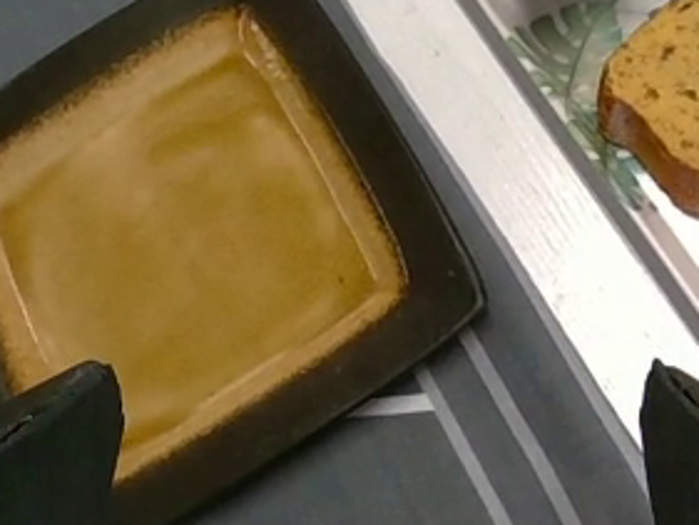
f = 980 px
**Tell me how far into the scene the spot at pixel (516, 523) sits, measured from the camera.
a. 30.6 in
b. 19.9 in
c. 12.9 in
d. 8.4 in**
c

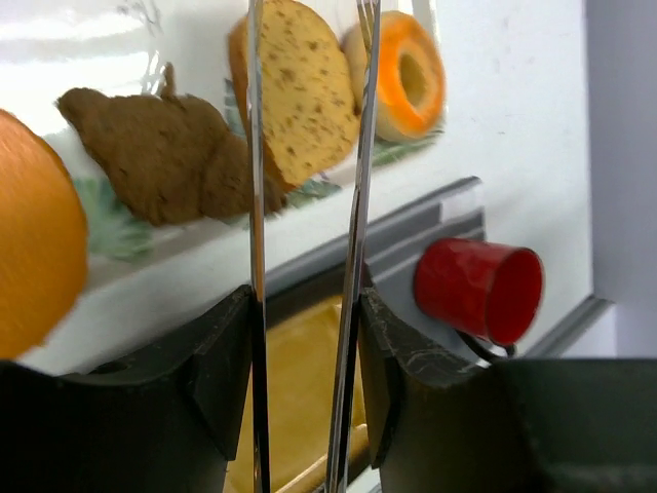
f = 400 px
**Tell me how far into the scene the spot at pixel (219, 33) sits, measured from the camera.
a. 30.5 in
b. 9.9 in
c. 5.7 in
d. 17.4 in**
b

